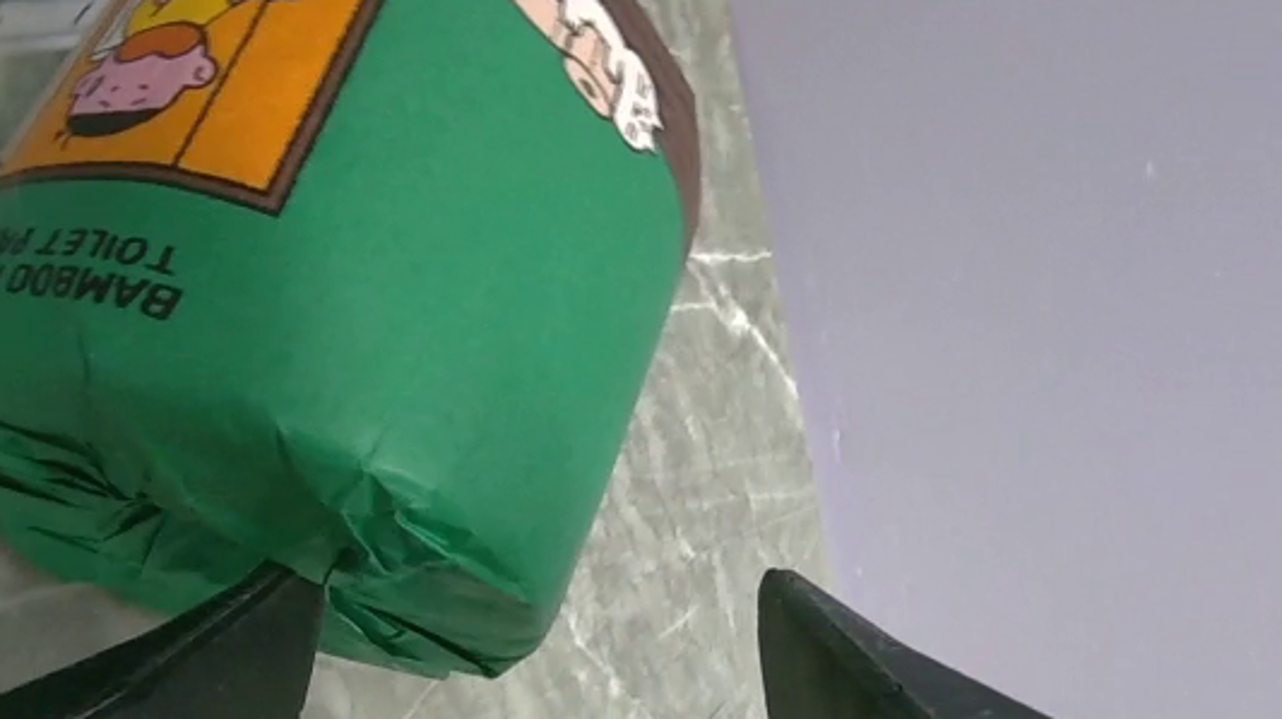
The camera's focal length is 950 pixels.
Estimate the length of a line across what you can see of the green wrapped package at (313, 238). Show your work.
True span ≈ 10.2 cm
Endpoints: (18, 133), (650, 359)
Apparent span = √((650 - 18)² + (359 - 133)²) = 671 px
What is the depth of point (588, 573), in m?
0.32
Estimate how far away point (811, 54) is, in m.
0.38
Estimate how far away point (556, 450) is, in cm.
14.4
